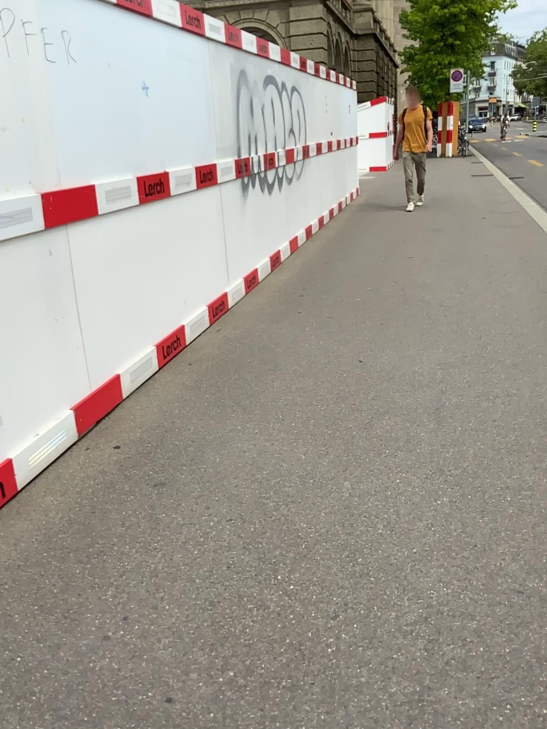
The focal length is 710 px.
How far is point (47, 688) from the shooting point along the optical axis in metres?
1.81

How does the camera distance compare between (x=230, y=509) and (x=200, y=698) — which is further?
(x=230, y=509)

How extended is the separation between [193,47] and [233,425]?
9.10 ft

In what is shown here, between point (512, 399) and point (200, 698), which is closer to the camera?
point (200, 698)

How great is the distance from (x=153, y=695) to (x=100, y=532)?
834 millimetres

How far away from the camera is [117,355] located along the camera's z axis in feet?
12.2

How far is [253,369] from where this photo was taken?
4159 mm

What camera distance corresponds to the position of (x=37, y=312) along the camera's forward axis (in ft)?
9.77

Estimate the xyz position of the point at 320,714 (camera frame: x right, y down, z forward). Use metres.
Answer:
(0.11, 0.85, 1.70)

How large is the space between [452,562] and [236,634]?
29.9 inches

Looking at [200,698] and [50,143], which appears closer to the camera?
[200,698]

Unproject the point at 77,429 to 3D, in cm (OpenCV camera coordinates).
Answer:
(-92, 30, 329)

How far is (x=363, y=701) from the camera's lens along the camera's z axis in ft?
5.71

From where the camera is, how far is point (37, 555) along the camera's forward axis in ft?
7.82

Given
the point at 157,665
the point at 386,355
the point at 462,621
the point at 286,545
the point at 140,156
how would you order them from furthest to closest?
the point at 386,355 > the point at 140,156 > the point at 286,545 > the point at 462,621 > the point at 157,665

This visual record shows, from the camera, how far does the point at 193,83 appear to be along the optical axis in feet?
15.6

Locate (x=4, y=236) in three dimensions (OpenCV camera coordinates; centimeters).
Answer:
(-104, -50, 273)

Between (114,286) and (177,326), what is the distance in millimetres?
909

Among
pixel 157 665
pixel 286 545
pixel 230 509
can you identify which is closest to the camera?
pixel 157 665

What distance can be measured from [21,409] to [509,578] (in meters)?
1.95

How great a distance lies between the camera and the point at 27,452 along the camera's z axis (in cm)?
289

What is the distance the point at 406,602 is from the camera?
82.9 inches

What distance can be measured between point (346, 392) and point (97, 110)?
6.23 ft
